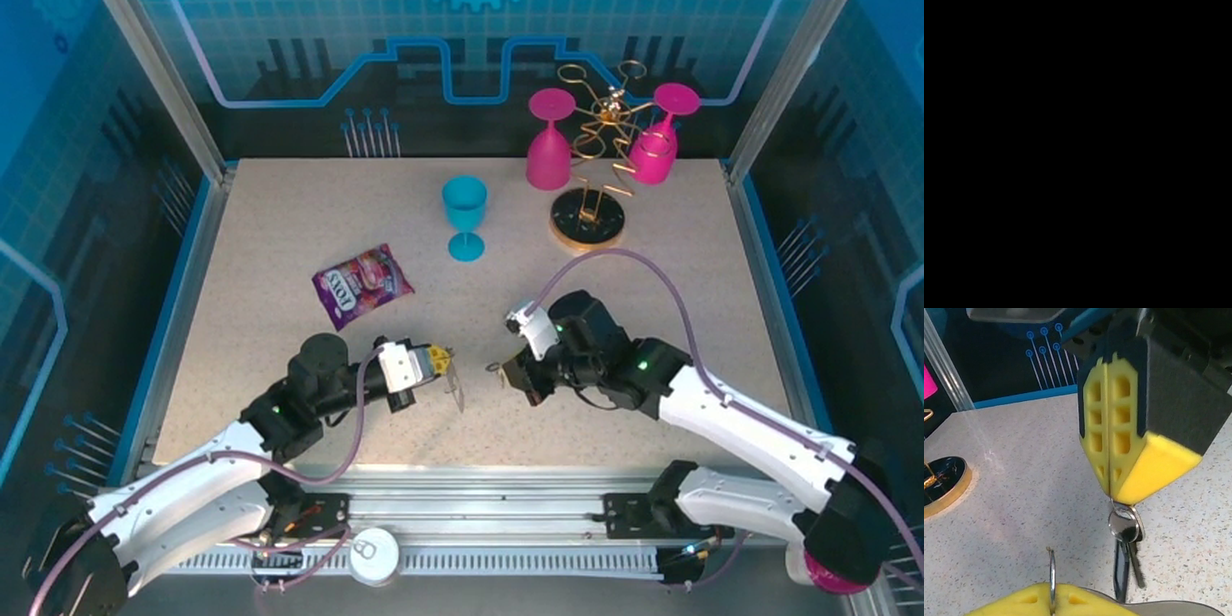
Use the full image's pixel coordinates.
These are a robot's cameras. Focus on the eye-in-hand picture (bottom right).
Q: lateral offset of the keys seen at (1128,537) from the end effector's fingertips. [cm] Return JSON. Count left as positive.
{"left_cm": -3.5}
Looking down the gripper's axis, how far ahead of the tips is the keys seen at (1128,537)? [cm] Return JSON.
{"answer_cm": 5.4}
